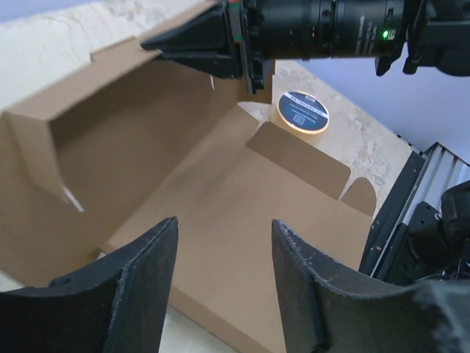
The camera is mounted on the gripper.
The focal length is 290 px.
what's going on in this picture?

a black robot arm reaches over a brown cardboard box on a pale surface, with the camera's own dark gripper fingers in the foreground.

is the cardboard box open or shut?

the box is open, with its lid flipped back.

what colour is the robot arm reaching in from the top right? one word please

black

Tell me the sideways offset of the tape roll near (301, 112) relative to the end effector.

0.120 m to the right

